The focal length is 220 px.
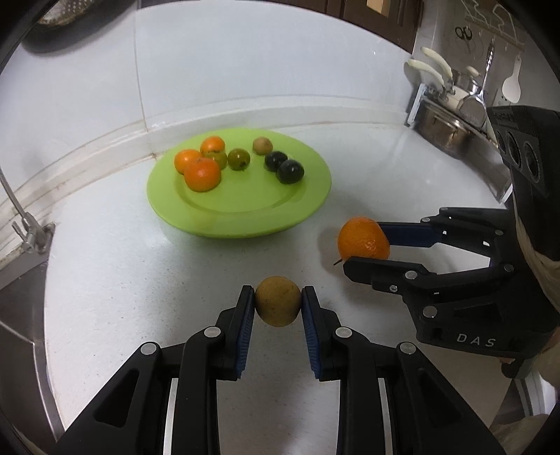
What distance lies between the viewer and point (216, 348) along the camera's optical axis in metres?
0.072

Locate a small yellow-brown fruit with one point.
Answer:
(277, 301)

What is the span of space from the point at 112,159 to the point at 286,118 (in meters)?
0.312

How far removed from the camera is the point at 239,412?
105 mm

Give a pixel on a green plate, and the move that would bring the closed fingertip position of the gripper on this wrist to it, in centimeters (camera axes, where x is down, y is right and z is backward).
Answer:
[245, 216], offset (-5.5, -3.0, -7.0)

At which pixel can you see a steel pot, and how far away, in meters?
(445, 132), 0.420 meters

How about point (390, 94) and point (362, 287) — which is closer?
point (362, 287)

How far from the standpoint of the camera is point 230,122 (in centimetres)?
31.5

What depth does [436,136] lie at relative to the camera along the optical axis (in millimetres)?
450

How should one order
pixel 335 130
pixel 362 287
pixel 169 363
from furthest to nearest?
pixel 335 130 → pixel 362 287 → pixel 169 363

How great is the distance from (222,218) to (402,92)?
0.642 meters

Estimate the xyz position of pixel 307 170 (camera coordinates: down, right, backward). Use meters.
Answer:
(-0.082, 0.037, -0.254)

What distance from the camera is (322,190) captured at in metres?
0.225

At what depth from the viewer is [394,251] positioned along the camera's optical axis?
0.204 meters

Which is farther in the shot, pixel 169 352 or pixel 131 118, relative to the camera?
pixel 131 118

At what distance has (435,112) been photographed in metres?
0.409

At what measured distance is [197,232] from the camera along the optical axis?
0.567 feet

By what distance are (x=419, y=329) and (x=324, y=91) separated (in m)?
0.447

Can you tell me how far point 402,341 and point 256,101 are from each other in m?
0.393

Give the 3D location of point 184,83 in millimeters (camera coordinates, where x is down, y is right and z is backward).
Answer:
(-227, -137, -235)
